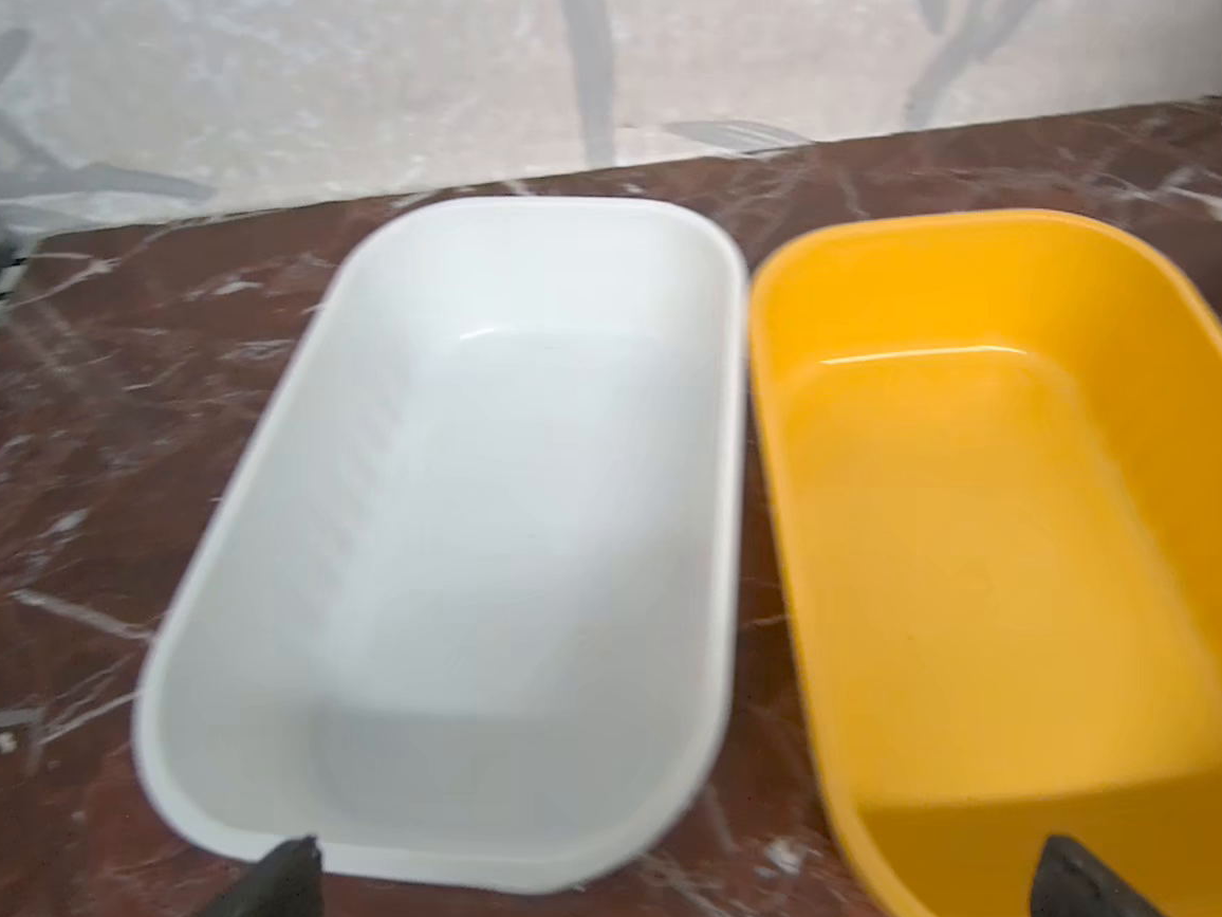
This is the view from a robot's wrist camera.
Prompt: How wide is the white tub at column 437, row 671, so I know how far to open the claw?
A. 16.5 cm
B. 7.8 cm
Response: A. 16.5 cm

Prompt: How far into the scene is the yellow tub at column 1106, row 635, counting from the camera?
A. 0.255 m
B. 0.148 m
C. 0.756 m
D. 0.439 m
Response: A. 0.255 m

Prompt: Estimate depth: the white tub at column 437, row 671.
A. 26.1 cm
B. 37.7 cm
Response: A. 26.1 cm

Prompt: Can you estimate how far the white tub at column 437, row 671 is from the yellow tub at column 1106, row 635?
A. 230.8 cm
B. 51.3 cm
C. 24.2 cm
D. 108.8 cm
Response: C. 24.2 cm

